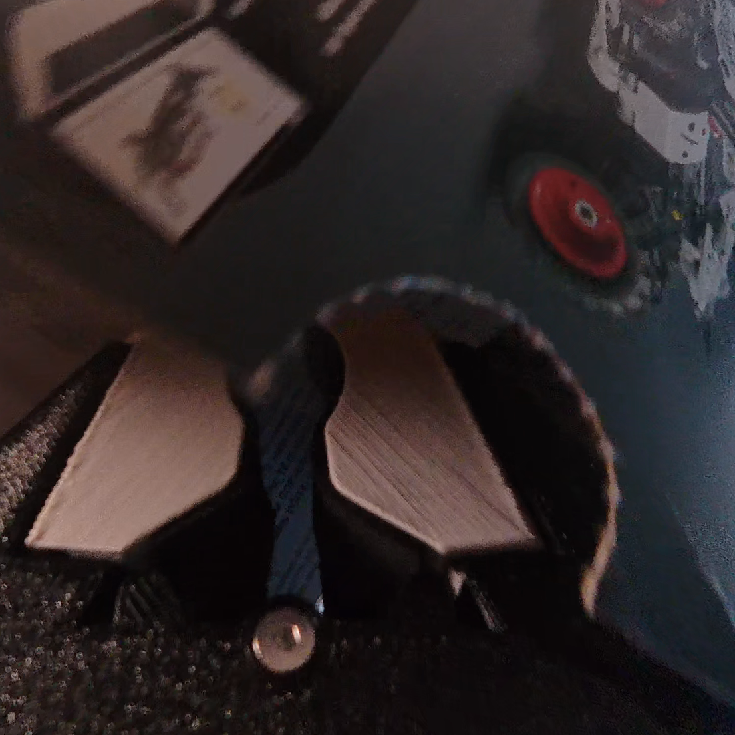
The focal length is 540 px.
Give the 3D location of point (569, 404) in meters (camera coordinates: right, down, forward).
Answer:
(0.029, 0.004, 0.085)

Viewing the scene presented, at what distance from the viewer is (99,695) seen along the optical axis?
4.9cm

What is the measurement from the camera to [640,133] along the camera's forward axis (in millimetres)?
102

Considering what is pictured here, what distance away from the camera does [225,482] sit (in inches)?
2.84

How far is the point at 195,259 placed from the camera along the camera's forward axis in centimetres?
5.9

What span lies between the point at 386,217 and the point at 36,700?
0.211 feet

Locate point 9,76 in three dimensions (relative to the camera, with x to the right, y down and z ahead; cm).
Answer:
(-4.0, -3.3, 5.2)

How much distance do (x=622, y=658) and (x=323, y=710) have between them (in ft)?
0.10

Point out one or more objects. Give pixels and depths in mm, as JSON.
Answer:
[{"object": "dark printed cardboard box", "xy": [387, 90], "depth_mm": 75}]

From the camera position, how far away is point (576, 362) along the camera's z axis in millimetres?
86

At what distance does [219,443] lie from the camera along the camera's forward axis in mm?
77

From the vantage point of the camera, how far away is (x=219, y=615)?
0.272 ft

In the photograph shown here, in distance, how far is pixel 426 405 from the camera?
0.09m

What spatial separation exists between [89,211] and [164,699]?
1.89 inches
